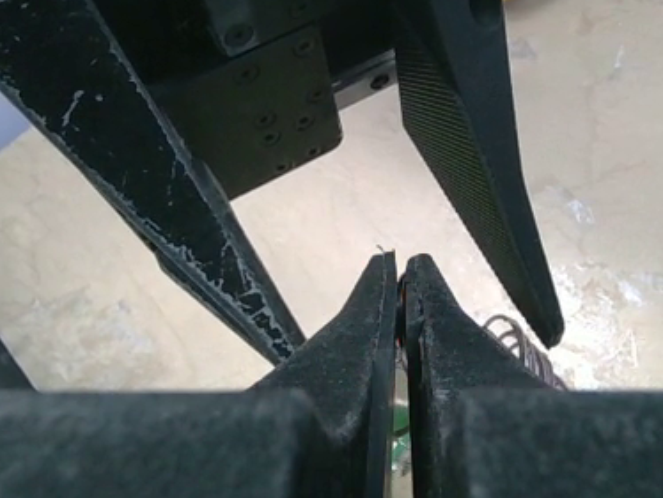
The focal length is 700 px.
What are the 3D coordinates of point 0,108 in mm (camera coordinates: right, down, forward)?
(-325, -139, 714)

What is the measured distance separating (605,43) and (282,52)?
1.560 feet

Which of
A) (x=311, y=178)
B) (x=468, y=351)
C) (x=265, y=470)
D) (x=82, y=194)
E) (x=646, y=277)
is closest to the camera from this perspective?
(x=265, y=470)

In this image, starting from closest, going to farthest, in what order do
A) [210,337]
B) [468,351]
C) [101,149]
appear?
[468,351]
[101,149]
[210,337]

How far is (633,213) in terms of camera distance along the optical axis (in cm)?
45.9

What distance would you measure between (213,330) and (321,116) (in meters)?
0.352

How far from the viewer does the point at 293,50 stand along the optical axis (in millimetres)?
160

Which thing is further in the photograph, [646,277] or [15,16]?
[646,277]

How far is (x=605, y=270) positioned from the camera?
44.3 centimetres

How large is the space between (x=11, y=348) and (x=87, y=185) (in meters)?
0.155

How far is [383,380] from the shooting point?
85 millimetres

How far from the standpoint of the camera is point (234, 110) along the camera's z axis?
0.549 feet

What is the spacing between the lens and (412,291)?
120 mm

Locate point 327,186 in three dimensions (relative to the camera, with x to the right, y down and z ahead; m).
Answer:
(-0.003, -0.050, 0.554)

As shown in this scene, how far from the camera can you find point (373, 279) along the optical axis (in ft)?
0.421

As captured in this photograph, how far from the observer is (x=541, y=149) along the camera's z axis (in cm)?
51.1

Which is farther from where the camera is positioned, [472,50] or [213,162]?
[213,162]

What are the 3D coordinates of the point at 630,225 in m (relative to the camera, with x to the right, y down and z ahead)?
(0.203, -0.015, 0.455)

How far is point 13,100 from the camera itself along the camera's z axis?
118 millimetres

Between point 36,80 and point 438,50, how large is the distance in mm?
74

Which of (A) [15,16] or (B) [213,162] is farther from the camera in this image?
(B) [213,162]

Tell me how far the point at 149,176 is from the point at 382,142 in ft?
1.455

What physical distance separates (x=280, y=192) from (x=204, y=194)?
1.414ft
